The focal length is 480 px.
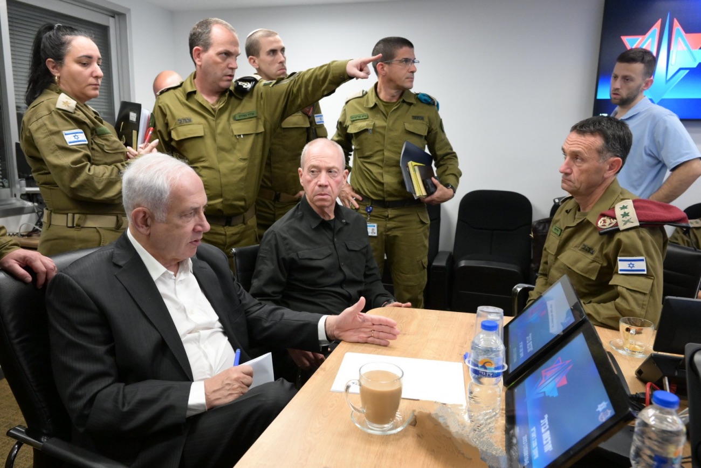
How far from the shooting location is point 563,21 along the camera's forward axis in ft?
12.4

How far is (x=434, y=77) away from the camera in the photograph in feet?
13.7

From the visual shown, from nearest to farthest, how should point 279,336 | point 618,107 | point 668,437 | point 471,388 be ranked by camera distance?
1. point 668,437
2. point 471,388
3. point 279,336
4. point 618,107

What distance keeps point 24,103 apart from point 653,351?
4.41 meters

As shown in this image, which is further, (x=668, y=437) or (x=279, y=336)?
(x=279, y=336)

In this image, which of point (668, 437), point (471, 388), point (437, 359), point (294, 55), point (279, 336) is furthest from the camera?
point (294, 55)

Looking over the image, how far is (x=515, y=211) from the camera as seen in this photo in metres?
3.94

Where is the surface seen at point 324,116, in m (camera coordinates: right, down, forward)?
(-0.25, -1.12, 4.59)

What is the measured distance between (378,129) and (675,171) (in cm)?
175

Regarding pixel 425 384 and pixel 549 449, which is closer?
pixel 549 449

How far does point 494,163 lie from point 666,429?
3602 mm

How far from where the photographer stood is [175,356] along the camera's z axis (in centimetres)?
135

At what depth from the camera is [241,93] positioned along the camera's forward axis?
2648 millimetres

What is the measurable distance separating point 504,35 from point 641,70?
1.30 m

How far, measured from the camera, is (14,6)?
3680 millimetres

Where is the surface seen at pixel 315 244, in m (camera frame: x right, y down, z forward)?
(-0.16, 0.05, 2.15)

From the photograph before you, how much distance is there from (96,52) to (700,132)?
4036 millimetres

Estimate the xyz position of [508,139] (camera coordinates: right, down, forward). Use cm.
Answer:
(135, -81, 410)

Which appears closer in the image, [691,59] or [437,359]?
[437,359]

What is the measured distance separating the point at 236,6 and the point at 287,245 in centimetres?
338

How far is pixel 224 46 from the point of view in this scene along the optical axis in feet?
8.21

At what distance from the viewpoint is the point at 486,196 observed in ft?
13.2

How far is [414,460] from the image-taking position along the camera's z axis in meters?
0.96
